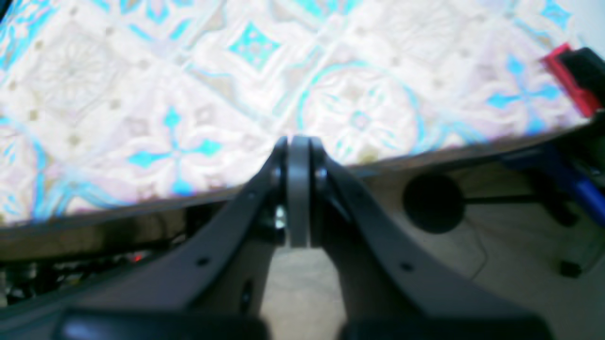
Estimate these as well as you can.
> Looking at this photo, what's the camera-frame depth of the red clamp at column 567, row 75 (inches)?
About 8 in
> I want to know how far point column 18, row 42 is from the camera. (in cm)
About 17 cm
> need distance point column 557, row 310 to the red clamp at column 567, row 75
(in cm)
About 97 cm
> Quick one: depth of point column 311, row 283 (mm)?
About 844 mm
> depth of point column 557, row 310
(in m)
About 0.79 m
